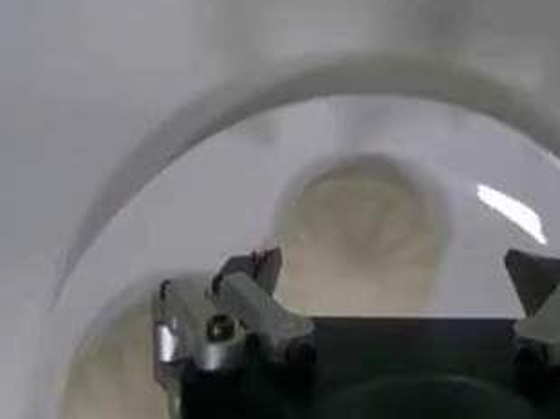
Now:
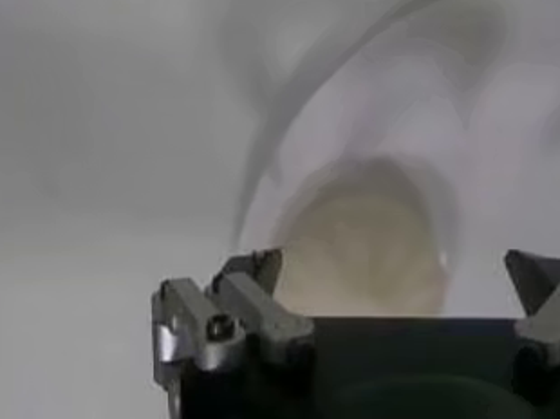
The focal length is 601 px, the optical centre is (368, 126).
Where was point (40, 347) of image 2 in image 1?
out of view
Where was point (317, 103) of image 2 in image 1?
[121, 223]
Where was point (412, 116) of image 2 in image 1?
[225, 229]
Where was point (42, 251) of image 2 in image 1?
out of view
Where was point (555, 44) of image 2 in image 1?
[367, 157]
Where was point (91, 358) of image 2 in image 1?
out of view
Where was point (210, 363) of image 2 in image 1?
on the gripper
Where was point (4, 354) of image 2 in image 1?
out of view
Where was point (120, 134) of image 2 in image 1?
out of view
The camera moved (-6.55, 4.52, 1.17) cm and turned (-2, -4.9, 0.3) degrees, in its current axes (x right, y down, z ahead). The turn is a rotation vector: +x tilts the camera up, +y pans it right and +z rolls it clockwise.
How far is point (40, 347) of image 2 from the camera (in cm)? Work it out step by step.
Same point in image 1: out of view, so can't triangulate
Depth ~ 28.7 cm
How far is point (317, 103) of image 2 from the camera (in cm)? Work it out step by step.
Same point in image 1: (121, 223)
Lens distortion: small
Corrected for the turn = (121, 223) rotated by (2, 4.9, -0.3) degrees = (181, 200)
Shift in x = 181 - 317 = -136 px
Pixels from centre = 181 - 368 = -187 px
Depth = (focal length * move right - pixels from centre * move ahead) / shift = (601 * (-6.55) - (-187) * 1.17) / (-136) = (-3936.55 - (-218.79)) / (-136) = -3717.76 / (-136) = 27.3 cm
